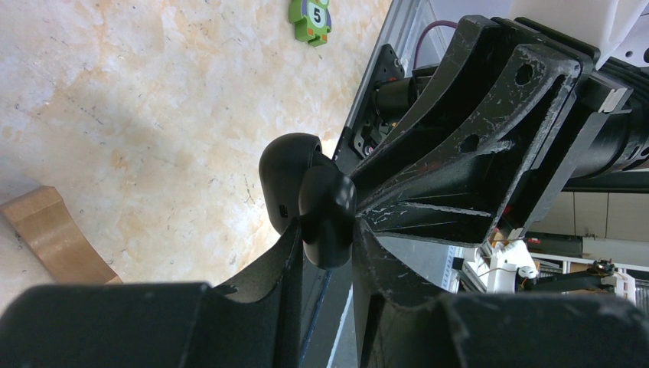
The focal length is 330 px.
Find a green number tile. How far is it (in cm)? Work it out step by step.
Position in the image: (310, 18)
Edge pixels: (291, 23), (331, 23)
Size in the image = 331 - 291 = 40 px
True size ≈ 4.8 cm
Depth = focal length * true size / size in the image = 330 * 4.8 / 40 = 39.6 cm
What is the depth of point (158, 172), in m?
0.26
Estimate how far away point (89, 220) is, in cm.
22.3
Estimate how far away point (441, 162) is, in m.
0.15
